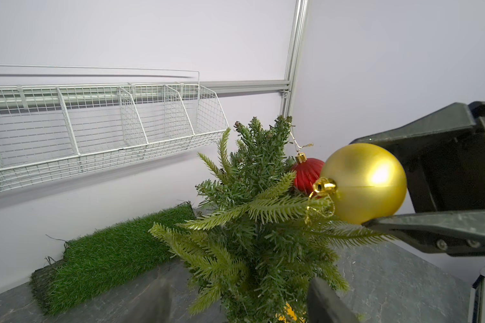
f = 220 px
With respect to the gripper tips, the lateral displacement of the red bauble at (307, 167) is 3.3 in right.
Centering the tool tip on the shiny pale gold ornament at (363, 181) calls for a sideways translation of 3.1 in right.
To point straight at the shiny pale gold ornament at (363, 181), the robot's hand shifts in its camera picture up.
